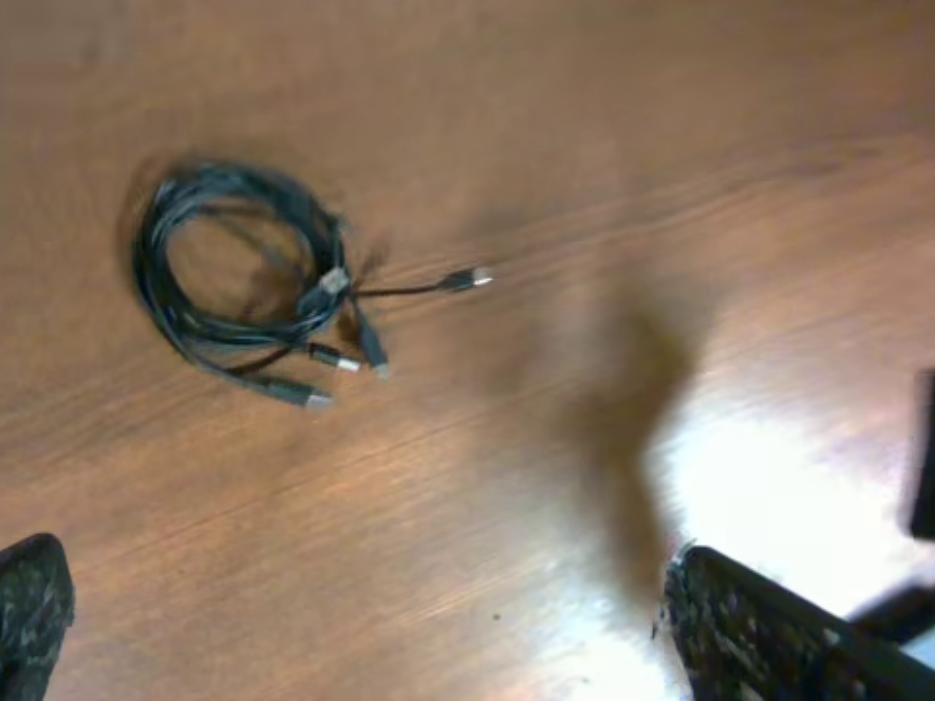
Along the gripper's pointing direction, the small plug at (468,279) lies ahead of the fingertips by 31 centimetres.
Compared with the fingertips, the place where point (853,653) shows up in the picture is lower.
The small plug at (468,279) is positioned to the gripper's right.
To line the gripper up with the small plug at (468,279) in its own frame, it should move 5 centimetres to the right and 6 centimetres down.
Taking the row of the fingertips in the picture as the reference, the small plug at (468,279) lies above it.
